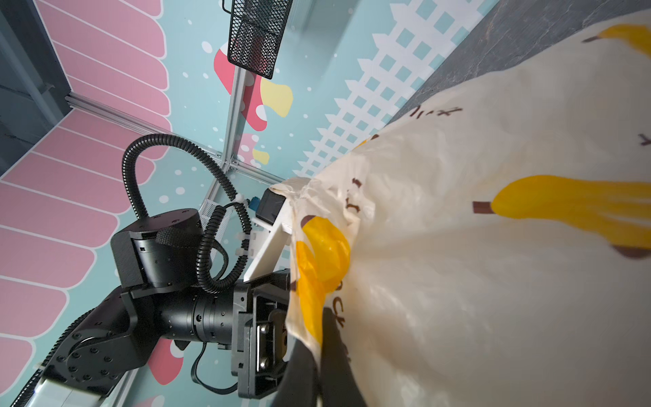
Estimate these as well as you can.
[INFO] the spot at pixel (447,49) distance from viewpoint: 51.6 cm
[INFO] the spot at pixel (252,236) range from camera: 23.7 cm
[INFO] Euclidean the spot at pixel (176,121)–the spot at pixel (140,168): 19.1 cm
